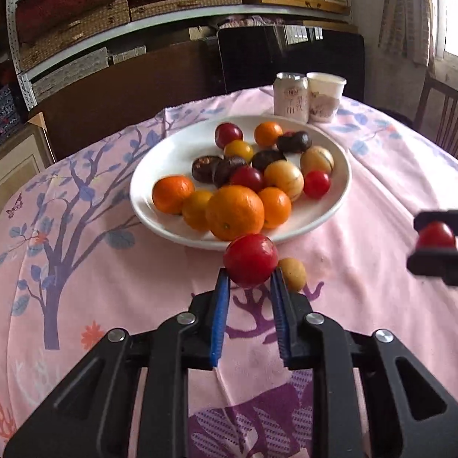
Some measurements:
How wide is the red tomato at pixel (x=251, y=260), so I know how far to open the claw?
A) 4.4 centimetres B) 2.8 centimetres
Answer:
B
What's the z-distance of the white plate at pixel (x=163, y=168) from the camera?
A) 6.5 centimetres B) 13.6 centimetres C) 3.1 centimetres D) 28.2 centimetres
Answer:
D
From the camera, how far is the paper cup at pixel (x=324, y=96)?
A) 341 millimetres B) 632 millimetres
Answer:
A
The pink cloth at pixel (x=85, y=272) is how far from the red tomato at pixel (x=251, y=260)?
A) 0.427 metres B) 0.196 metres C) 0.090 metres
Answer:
B
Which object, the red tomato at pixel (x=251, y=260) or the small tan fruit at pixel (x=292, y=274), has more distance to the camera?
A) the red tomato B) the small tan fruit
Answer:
B
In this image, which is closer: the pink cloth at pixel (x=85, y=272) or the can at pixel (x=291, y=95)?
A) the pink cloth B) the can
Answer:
A
